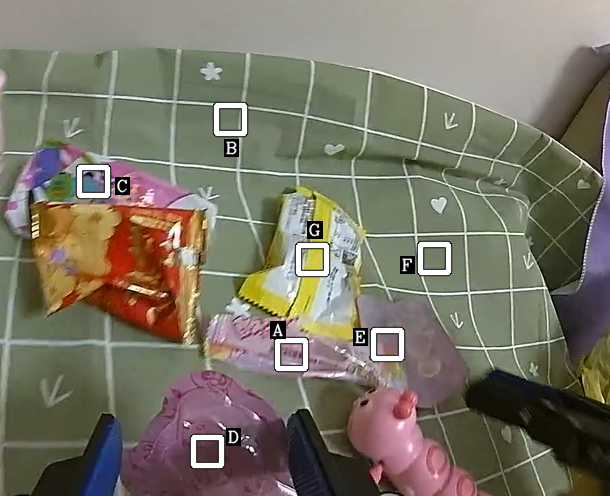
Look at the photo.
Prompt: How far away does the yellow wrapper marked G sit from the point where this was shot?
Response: Roughly 0.269 m

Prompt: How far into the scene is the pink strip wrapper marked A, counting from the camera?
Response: Roughly 0.226 m

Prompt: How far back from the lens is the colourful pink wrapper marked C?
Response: Roughly 0.212 m

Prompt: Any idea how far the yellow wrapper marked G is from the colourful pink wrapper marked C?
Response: Roughly 0.138 m

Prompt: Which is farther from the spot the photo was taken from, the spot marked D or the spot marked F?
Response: The spot marked F

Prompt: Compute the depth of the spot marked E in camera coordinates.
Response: Roughly 0.274 m

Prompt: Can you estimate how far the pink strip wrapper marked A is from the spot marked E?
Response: Roughly 0.079 m

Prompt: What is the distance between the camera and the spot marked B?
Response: Roughly 0.309 m

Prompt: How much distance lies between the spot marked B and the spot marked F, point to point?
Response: Roughly 0.193 m

